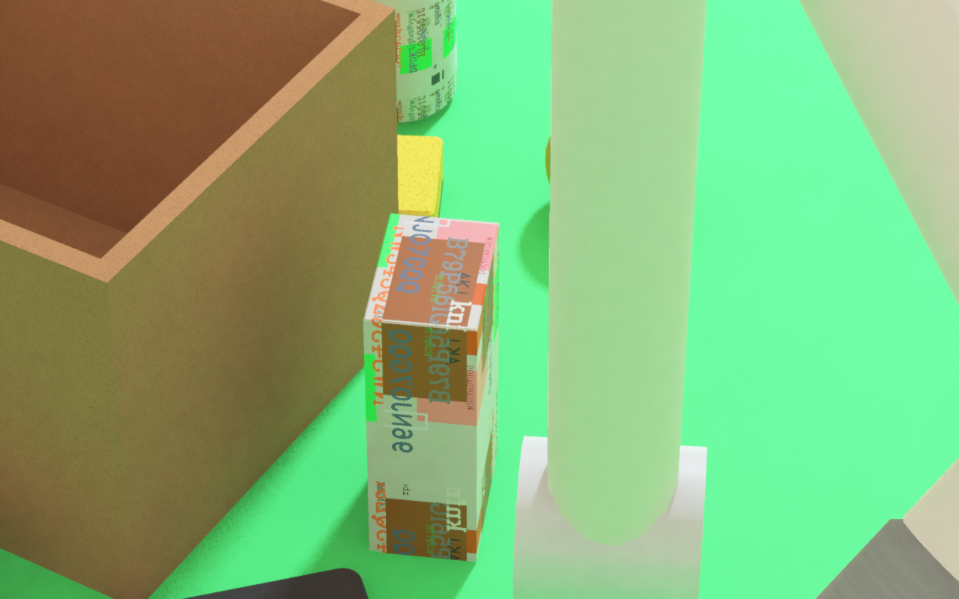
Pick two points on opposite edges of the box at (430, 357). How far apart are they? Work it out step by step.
Real size: about 18.1 cm
Edge pixels: (429, 557), (432, 217)
Size in pixels = sqrt((432 - 429)^2 + (557 - 217)^2) = 340 px
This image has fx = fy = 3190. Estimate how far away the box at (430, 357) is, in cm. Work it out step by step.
Distance from the camera = focal length * real size / size in pixels = 3190 * 18.1 / 340 = 169.8 cm
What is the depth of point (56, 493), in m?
1.62
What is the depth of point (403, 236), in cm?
162.5
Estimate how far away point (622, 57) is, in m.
1.23
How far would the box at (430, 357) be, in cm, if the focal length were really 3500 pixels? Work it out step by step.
Distance from the camera = focal length * real size / size in pixels = 3500 * 18.1 / 340 = 186.3 cm
